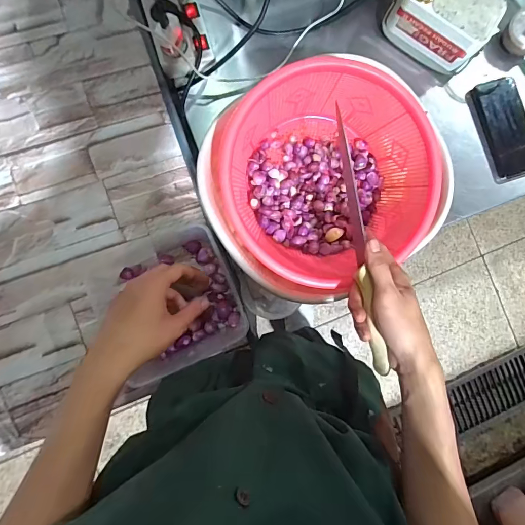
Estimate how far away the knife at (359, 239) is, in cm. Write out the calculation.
Opposite edges: (335, 105), (384, 377)
Real size across the line of sight ≈ 30.3 cm
Size in the image = √((384 − 335)² + (377 − 105)²) = 276 px
Focal length ≈ 370 px
Distance from the camera = focal length × real size ÷ size in the image = 370 × 30.3 ÷ 276 = 40.6 cm
